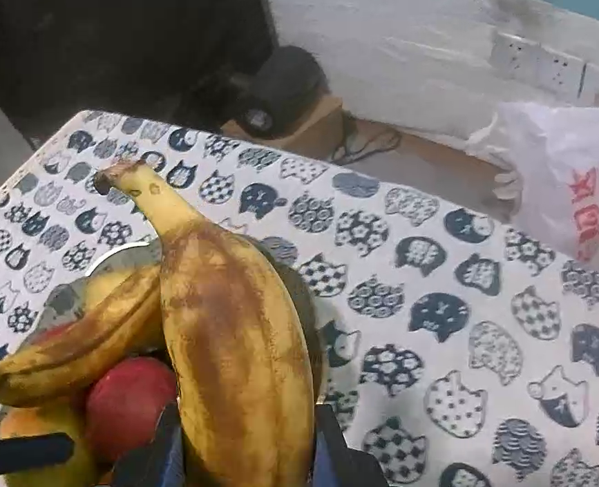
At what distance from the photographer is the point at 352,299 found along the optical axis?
303 millimetres

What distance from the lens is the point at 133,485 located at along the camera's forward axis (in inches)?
2.87

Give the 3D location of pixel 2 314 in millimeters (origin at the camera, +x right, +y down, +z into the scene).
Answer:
(-308, 64, 363)

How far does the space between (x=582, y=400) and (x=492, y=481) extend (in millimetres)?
86

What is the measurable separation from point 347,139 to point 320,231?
2.286 feet

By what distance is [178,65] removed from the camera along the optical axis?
0.764m

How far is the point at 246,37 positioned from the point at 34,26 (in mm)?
457

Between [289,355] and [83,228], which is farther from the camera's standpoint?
[83,228]

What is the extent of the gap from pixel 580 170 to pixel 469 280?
43.7 centimetres

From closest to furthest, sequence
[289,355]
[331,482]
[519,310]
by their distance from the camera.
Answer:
[331,482] < [289,355] < [519,310]

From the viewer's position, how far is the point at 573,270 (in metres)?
0.269

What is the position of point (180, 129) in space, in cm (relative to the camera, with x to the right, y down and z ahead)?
(-12.8, -13.0, 45.4)

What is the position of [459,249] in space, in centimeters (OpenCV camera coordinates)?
(11.6, 0.2, 29.7)

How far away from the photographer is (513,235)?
293 millimetres

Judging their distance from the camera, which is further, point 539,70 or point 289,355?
point 539,70

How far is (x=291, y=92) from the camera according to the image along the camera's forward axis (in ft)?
2.790

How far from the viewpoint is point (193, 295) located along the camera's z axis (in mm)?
105

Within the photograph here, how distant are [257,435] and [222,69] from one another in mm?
876

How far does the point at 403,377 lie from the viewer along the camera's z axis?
0.243m

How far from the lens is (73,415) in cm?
21.5

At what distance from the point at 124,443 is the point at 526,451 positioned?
0.239 meters

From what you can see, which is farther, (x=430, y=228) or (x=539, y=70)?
(x=539, y=70)

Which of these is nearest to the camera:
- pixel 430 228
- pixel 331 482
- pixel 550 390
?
pixel 331 482
